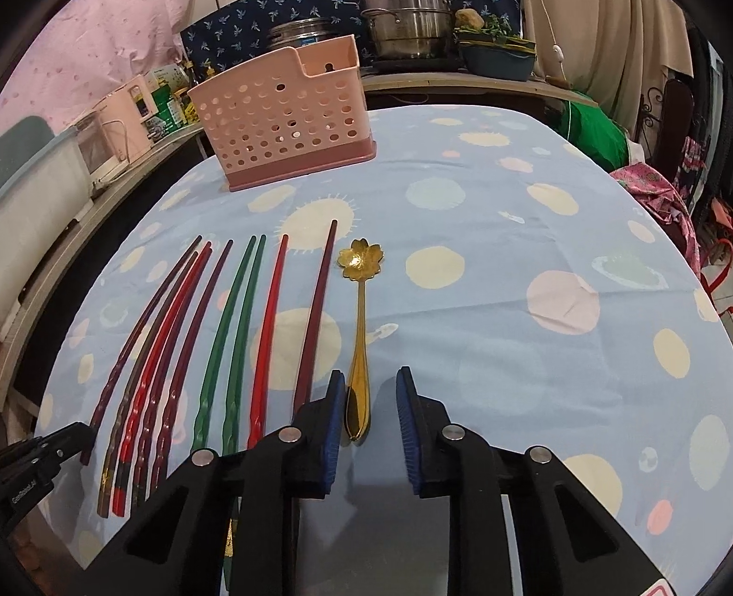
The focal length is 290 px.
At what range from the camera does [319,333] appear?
0.505 feet

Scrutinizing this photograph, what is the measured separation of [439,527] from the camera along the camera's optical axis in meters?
0.083

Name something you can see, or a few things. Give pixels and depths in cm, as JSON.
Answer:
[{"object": "holder", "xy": [285, 116], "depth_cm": 24.5}, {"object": "chopsticks", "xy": [238, 335], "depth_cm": 15.9}, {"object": "gold flower-shaped spoon", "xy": [360, 331], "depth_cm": 15.0}]

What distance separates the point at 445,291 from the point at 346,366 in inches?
2.65

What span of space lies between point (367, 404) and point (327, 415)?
39 millimetres

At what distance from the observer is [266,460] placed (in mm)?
63

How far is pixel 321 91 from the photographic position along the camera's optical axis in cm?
22.9

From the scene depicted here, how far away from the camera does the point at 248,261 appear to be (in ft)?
0.690

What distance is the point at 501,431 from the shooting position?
0.339 ft

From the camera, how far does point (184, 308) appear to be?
18.9 centimetres

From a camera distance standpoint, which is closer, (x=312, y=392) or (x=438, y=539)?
(x=438, y=539)

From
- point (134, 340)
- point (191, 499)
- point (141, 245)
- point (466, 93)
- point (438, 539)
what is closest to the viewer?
point (191, 499)

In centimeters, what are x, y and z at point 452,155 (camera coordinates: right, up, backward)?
(8.9, 15.0, -26.6)

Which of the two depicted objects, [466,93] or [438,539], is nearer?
[438,539]

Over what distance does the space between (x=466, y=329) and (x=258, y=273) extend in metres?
0.145

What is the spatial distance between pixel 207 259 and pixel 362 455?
0.672ft

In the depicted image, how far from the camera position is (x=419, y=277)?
0.166 metres

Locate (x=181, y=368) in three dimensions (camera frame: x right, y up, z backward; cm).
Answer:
(-11.7, -4.3, -15.1)
